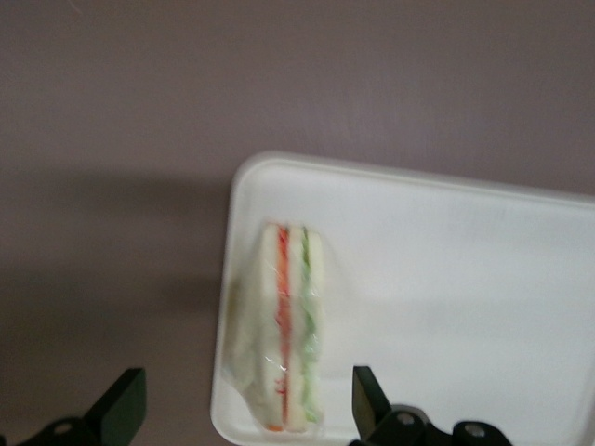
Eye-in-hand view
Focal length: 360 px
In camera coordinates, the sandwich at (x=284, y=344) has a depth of 23.3 cm.
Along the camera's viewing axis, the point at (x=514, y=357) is 32.7 cm out.
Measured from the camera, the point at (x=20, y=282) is 28.3 cm away.
